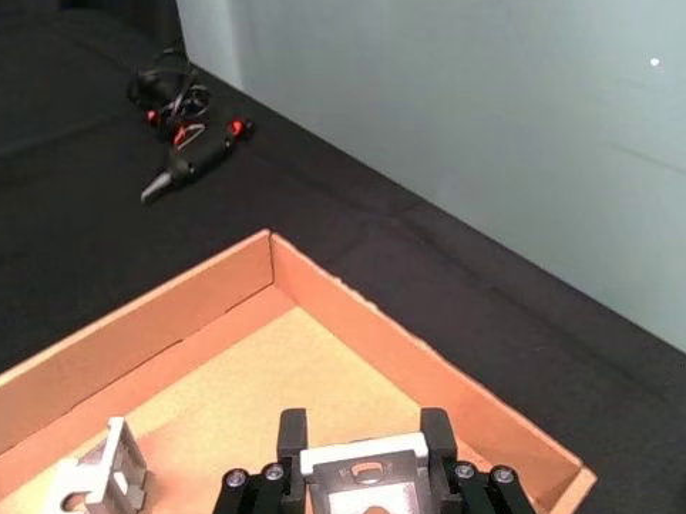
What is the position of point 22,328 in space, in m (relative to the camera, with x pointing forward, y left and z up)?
(0.313, 0.183, -0.041)

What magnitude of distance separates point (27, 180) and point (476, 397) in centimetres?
36.4

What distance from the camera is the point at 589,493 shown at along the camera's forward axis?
257 millimetres

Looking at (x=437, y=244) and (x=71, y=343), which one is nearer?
(x=71, y=343)

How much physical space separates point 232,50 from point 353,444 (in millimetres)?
1028

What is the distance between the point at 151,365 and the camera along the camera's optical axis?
11.65 inches

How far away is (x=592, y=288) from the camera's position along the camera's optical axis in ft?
2.217

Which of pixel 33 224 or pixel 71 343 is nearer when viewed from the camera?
pixel 71 343

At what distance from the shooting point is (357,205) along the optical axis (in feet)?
1.322

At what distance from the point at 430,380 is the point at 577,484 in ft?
0.249

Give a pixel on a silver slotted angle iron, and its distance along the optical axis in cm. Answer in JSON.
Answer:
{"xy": [365, 493], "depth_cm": 14.8}

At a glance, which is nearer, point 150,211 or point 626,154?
point 150,211

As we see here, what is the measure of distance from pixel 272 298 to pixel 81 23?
20.73 inches

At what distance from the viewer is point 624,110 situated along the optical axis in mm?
545

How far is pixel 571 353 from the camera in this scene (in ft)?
1.024

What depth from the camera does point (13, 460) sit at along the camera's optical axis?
0.834 feet

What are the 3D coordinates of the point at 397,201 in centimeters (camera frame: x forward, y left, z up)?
(40.6, -3.9, 4.0)

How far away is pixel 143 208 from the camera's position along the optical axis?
0.396 m
